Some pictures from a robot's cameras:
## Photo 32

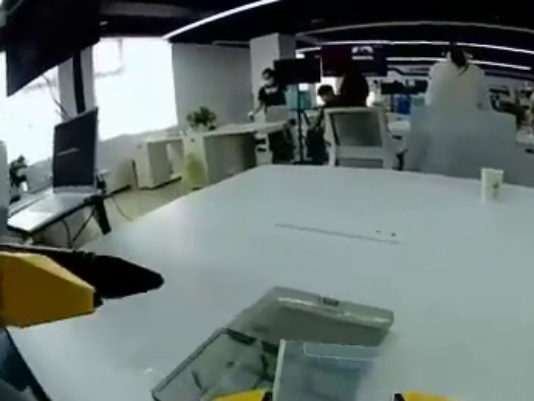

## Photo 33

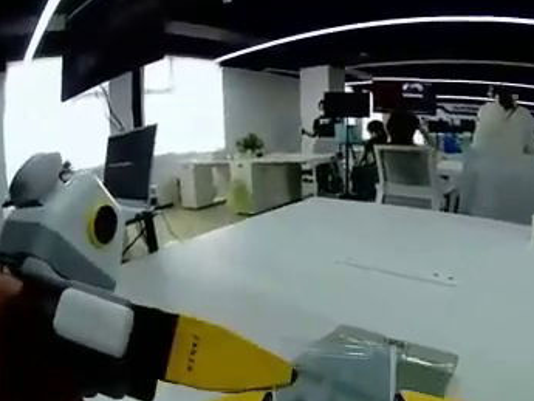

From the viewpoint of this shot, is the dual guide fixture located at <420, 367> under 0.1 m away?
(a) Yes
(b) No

(b)

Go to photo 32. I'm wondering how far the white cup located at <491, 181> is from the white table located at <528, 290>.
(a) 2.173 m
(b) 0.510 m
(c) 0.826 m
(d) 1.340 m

(b)

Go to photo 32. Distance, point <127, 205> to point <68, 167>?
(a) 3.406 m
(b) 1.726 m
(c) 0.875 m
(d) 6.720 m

(a)

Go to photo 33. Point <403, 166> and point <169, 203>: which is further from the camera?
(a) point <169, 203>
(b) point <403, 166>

(a)

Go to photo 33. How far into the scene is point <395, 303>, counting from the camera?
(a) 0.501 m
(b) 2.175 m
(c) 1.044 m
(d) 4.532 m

(a)

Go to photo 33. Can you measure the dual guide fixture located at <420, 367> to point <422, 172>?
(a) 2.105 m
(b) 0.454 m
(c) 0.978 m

(a)

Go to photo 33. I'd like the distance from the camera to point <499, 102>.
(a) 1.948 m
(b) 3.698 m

(a)

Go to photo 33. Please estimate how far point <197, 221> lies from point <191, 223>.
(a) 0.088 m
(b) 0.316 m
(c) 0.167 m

(a)

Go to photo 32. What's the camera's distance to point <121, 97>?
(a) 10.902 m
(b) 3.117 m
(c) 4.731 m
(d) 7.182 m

(c)

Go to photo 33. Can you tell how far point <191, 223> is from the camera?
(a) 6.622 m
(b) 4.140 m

(b)

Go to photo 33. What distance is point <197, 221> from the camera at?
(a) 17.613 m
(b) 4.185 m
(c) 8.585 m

(b)

